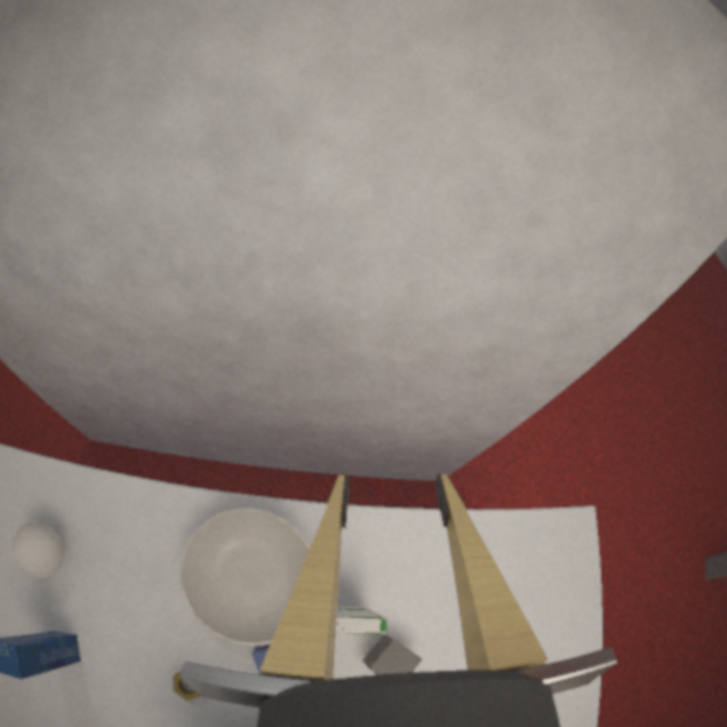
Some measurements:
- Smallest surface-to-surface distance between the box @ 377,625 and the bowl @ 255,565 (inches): 0.3 in
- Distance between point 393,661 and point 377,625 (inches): 3.3 in
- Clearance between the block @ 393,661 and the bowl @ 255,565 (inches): 3.2 in
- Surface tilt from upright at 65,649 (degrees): 0°
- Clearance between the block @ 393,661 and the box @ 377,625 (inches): 1.0 in
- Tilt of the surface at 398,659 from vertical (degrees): 90°
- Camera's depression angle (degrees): 57°
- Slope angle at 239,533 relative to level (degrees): 38°
